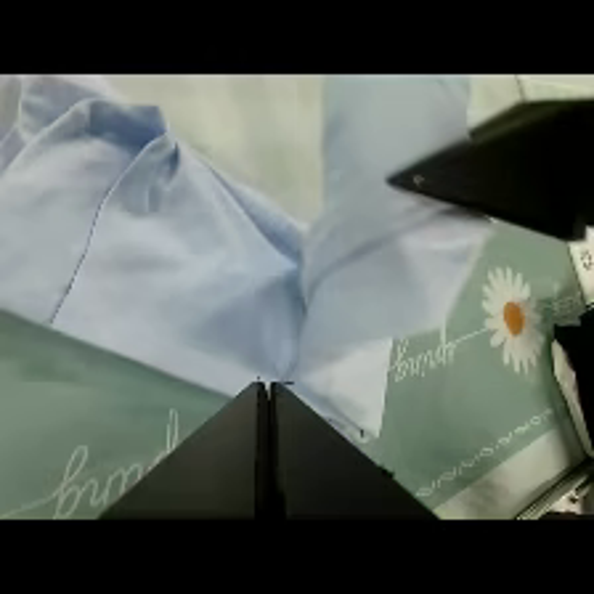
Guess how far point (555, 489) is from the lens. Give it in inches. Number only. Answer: 26.7
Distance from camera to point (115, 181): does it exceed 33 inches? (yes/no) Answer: no
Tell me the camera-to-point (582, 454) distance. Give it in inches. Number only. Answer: 29.2
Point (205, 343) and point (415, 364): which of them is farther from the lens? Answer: point (415, 364)
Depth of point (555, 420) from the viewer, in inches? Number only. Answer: 28.3
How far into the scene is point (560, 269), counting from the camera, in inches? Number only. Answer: 31.3
